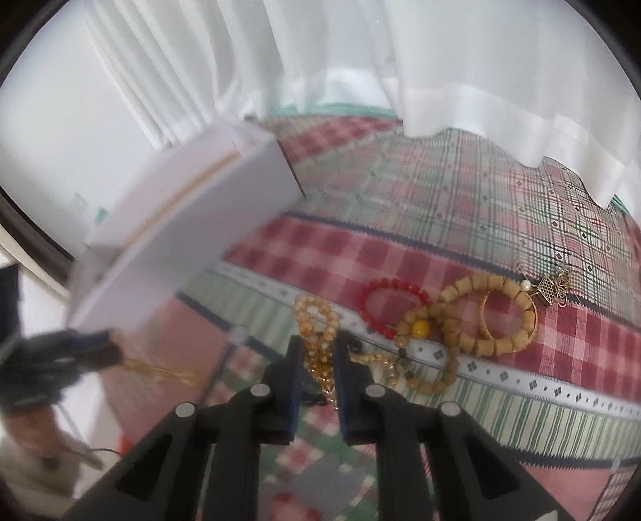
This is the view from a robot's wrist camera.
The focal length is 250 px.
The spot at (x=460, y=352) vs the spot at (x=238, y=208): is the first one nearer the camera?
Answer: Yes
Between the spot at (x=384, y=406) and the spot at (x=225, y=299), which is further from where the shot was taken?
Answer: spot at (x=225, y=299)
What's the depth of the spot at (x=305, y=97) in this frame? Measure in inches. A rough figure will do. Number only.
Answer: 18
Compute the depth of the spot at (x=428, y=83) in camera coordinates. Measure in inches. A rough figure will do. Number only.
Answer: 10
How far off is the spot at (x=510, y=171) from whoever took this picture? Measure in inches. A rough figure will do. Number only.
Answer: 9
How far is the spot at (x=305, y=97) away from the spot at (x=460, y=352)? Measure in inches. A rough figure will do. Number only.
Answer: 23
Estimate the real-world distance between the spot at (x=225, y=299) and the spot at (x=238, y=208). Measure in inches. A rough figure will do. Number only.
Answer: 5
